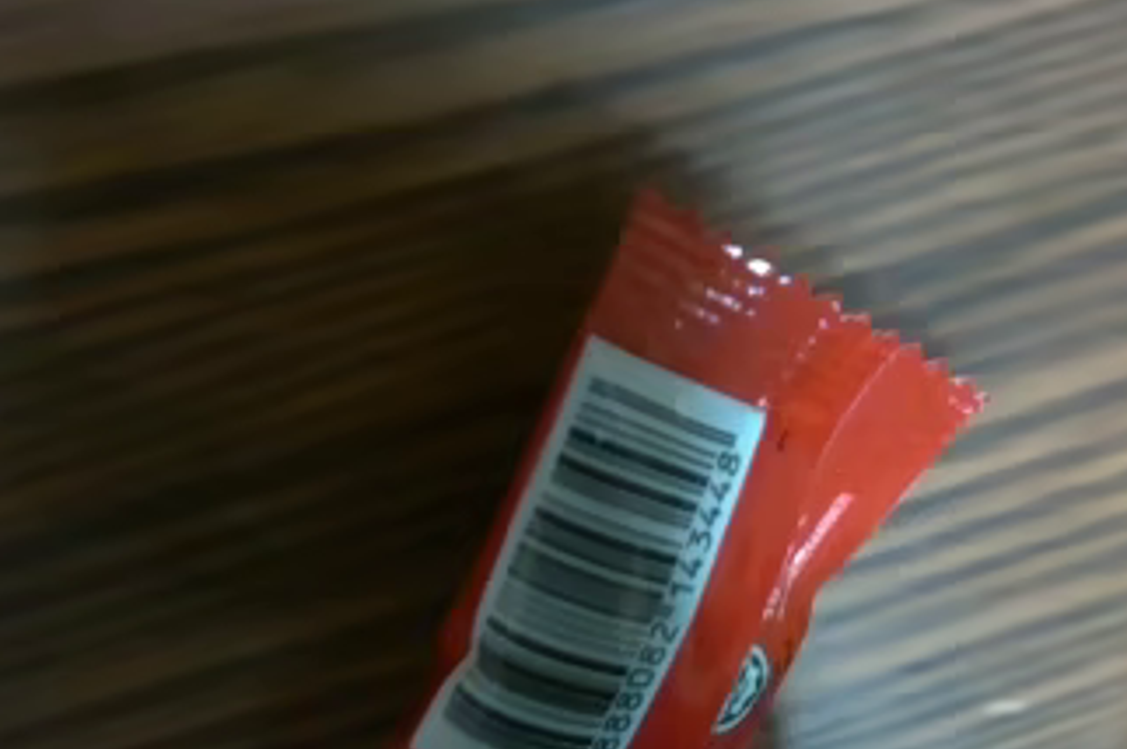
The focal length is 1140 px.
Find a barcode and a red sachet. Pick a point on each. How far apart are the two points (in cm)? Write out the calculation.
Barcode: at (533, 719), depth ~ 8.4 cm
Red sachet: at (750, 418), depth ~ 8.1 cm
Offset across the image ~ 2.7 cm
Depth offset = 8.4 - 8.1 = 0.3 cm
Distance = sqrt(offset across the image**2 + depth offset**2) = sqrt(2.7**2 + 0.3**2) = 2.7 cm
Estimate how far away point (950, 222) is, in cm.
8.8
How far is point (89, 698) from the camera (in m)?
0.084
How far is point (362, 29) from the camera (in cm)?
7.3
